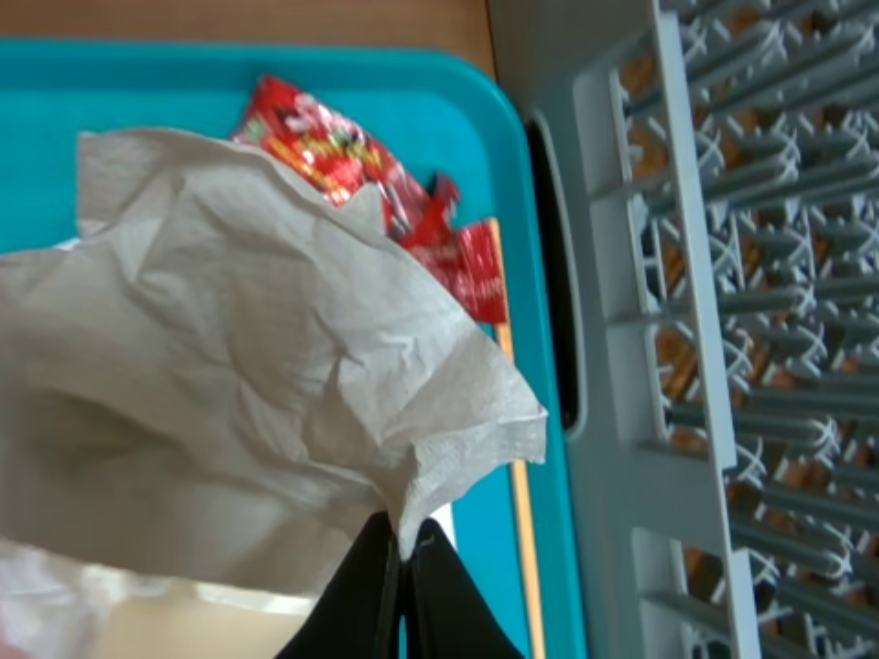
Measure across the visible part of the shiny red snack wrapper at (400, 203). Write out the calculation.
True span ≈ 12.4 cm
Edges: (255, 95), (502, 278)
Apparent span = √((502 - 255)² + (278 - 95)²) = 307 px
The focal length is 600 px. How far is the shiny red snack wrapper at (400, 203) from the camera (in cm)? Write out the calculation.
Depth = focal length × true span / apparent span = 600 × 12.4 / 307 = 24.2 cm
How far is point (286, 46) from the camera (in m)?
0.250
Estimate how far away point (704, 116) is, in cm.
31.6
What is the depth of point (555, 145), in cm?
26.3
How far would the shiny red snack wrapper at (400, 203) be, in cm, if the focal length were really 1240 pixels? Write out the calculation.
Depth = focal length × true span / apparent span = 1240 × 12.4 / 307 = 50.1 cm
